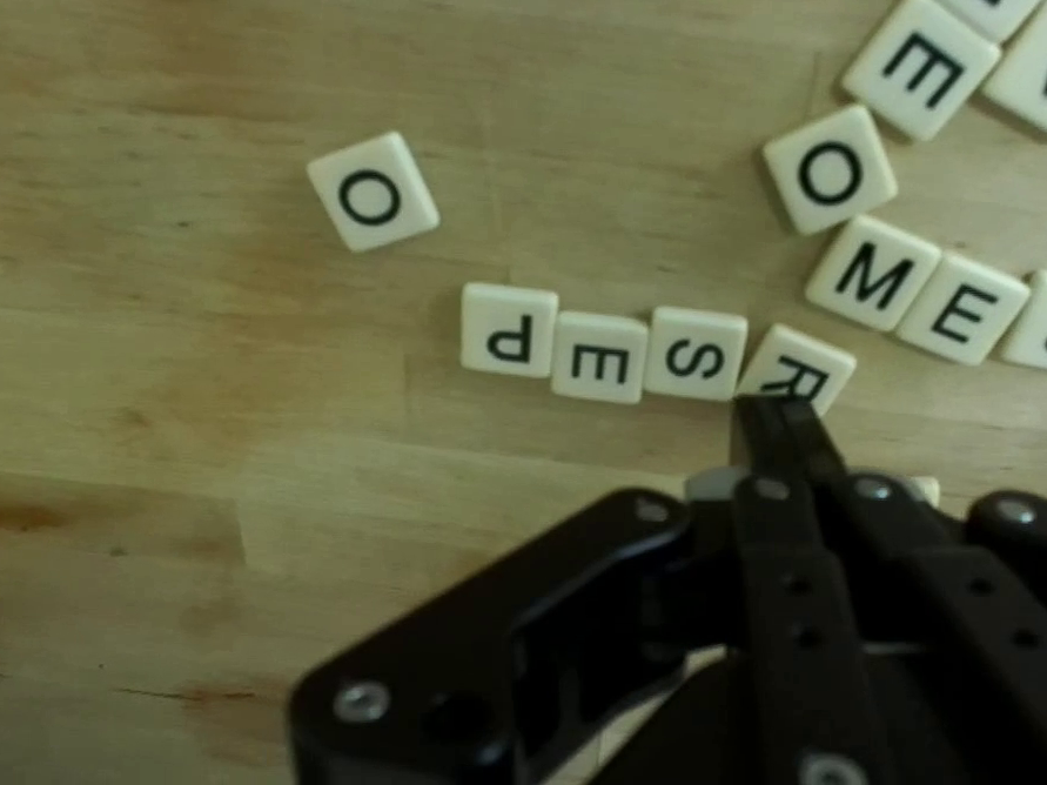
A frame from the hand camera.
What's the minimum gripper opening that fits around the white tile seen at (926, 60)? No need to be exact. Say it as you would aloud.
two centimetres
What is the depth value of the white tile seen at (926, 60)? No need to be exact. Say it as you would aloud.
fourteen centimetres
